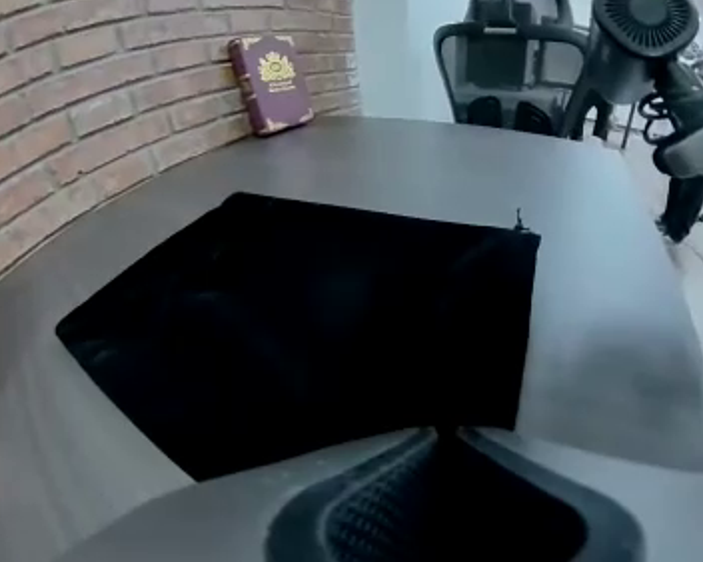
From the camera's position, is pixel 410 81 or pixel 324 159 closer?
pixel 324 159

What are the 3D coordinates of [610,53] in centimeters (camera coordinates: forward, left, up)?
(12.4, -16.4, 16.2)

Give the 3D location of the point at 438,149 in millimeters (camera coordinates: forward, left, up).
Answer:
(457, -134, 220)

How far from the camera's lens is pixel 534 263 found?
0.643ft

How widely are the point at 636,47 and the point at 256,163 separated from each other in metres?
0.524

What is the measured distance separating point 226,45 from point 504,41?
0.721 metres

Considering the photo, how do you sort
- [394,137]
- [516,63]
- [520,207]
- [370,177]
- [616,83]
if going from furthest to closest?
[516,63] > [394,137] > [370,177] > [520,207] > [616,83]

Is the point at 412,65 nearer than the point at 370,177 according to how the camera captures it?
No

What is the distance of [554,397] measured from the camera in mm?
122

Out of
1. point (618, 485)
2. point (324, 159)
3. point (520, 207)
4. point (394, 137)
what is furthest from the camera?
point (394, 137)

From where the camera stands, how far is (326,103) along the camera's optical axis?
86.7 cm

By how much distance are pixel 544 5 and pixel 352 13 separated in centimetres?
59.2

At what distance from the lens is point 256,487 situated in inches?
2.85

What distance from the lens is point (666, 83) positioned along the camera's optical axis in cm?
11.0

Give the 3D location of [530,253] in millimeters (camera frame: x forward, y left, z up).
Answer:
(205, -137, 22)

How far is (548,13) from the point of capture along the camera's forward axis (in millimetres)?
526

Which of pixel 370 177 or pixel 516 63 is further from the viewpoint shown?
pixel 516 63

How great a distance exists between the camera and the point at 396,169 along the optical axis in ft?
1.291

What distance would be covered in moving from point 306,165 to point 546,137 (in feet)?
1.599

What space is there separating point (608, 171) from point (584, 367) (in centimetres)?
41.6

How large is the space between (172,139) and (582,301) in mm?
731

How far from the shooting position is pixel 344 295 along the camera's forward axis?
204 millimetres

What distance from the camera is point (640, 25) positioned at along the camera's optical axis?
9.7 centimetres
